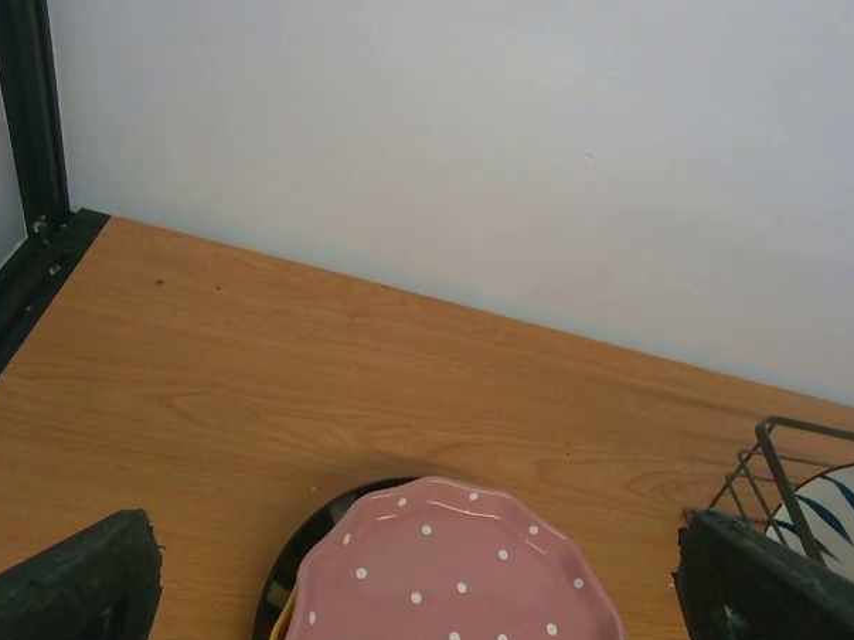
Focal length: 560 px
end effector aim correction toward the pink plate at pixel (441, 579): 15 mm to the right and 197 mm down.
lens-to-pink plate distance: 331 mm.
